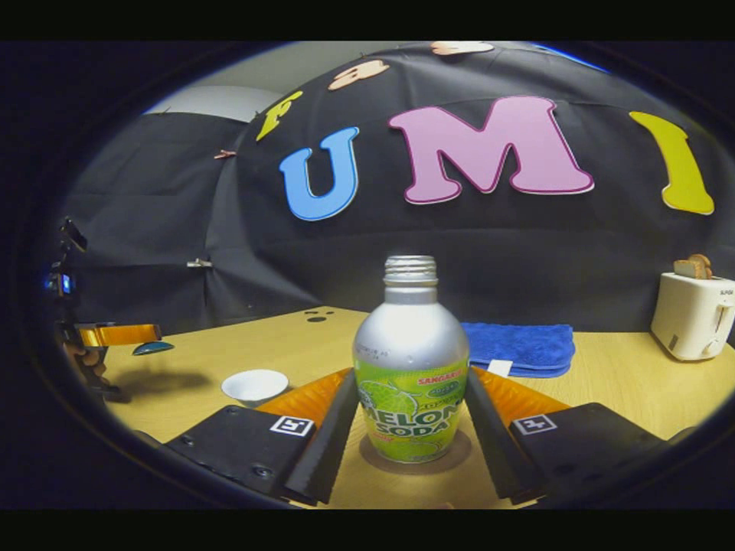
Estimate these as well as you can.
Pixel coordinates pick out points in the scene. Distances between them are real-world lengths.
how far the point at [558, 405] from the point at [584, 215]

Going straight from the point at [558, 405] to the point at [584, 215] covers 46 centimeters.

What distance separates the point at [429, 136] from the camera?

From the look of it, the point at [429, 136] is 43 centimeters from the camera.

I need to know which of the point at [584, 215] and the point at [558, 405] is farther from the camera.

In terms of distance to the camera, between the point at [584, 215] and the point at [558, 405] the larger belongs to the point at [584, 215].

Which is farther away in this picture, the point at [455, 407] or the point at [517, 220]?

Out of the point at [455, 407] and the point at [517, 220], the one further from the camera is the point at [517, 220].

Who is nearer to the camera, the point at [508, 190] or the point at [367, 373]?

Between the point at [367, 373] and the point at [508, 190], the nearer to the camera turns out to be the point at [367, 373].

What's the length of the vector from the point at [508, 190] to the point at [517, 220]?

The point at [508, 190] and the point at [517, 220] sit about 7 centimeters from each other.

